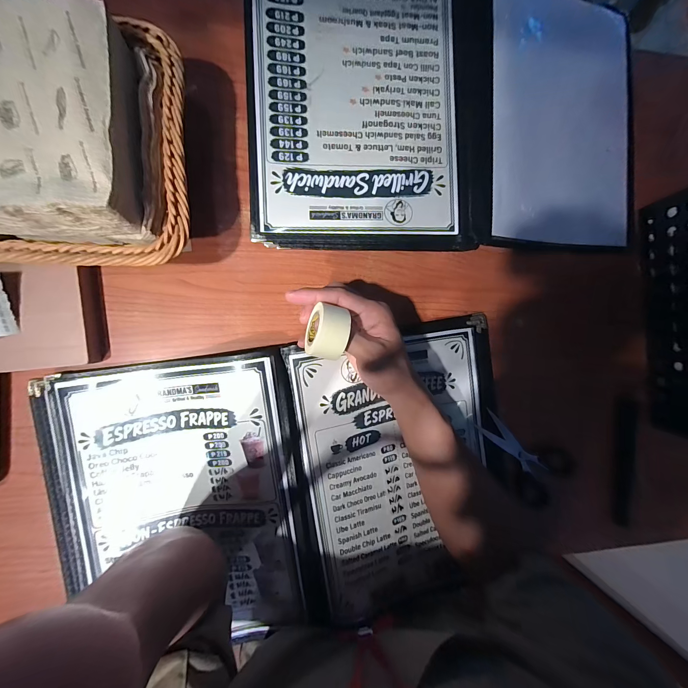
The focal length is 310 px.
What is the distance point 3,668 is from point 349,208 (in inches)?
13.47

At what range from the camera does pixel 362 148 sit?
326 mm

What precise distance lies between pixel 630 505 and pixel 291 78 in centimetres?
64.5

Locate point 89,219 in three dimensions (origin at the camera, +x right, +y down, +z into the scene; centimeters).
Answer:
(-19.3, -9.4, 23.1)

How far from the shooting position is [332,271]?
344 millimetres

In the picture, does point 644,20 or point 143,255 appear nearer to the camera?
point 143,255

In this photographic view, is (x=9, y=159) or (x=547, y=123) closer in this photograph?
(x=9, y=159)

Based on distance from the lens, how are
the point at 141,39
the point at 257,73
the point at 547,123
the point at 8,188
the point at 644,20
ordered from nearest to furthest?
1. the point at 8,188
2. the point at 141,39
3. the point at 257,73
4. the point at 547,123
5. the point at 644,20

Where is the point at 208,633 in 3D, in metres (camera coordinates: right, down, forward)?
(-0.101, 0.215, 0.227)

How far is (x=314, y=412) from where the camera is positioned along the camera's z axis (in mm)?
328

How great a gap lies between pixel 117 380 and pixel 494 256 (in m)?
0.435

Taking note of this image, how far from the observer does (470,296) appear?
0.365 meters

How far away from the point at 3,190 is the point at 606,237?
0.605m

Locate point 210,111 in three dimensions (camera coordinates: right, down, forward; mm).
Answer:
(-138, -239, 315)

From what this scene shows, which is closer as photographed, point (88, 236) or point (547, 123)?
point (88, 236)

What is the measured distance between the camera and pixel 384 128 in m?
0.327

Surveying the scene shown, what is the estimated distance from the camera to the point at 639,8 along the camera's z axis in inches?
44.28

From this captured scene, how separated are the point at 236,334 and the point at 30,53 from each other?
0.816ft

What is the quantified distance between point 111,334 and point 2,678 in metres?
0.313

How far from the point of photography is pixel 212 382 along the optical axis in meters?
0.307

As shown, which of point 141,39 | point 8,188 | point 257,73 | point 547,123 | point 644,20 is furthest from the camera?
point 644,20

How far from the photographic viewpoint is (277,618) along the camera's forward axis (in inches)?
12.98

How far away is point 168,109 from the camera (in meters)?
0.253
